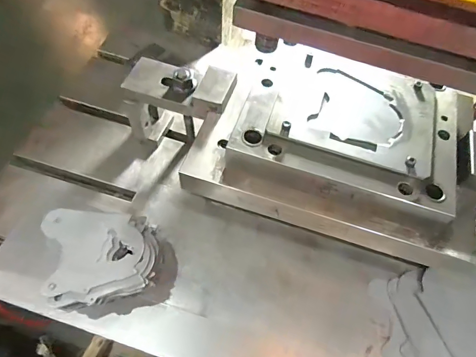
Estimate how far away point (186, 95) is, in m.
0.61
